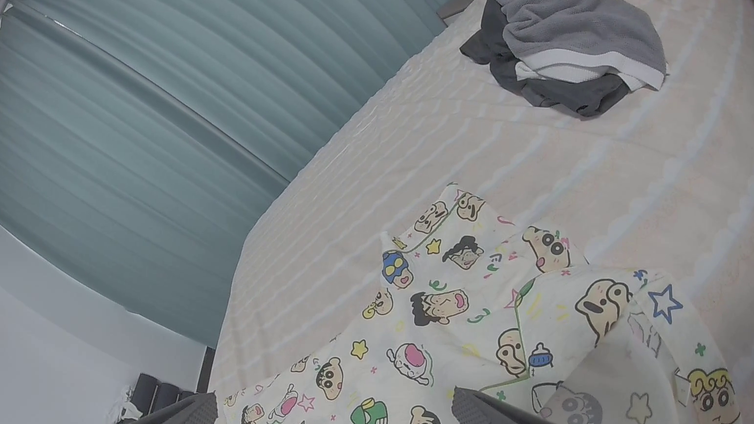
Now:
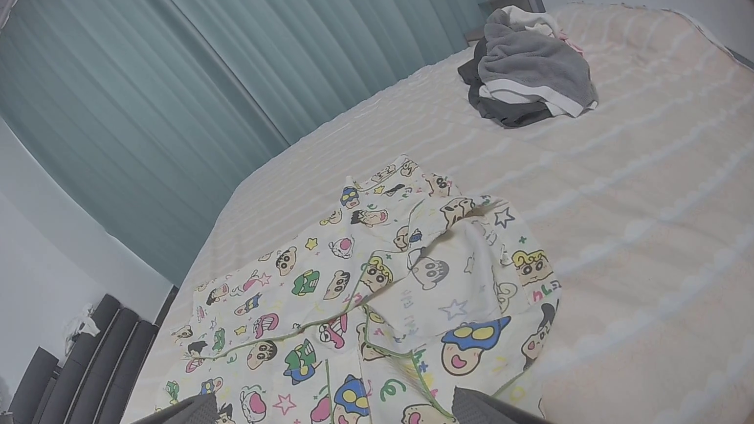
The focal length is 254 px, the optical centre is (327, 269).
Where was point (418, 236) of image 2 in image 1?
[546, 357]
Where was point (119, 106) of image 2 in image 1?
[104, 185]
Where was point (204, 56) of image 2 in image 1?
[174, 113]
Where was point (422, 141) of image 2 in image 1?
[465, 155]
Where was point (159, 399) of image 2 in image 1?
out of view
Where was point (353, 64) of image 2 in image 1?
[332, 77]
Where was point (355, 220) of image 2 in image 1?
[421, 316]
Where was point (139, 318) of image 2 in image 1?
[179, 389]
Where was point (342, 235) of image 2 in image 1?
[403, 337]
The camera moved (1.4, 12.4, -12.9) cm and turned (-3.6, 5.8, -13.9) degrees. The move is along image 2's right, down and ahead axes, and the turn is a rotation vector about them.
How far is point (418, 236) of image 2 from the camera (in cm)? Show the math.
Same point in image 1: (546, 357)
Lens distortion: too large to triangulate
Estimated depth ~ 28.3 cm
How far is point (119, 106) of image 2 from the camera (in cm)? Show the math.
Same point in image 1: (104, 185)
Lens distortion: too large to triangulate
Estimated depth ~ 117.9 cm
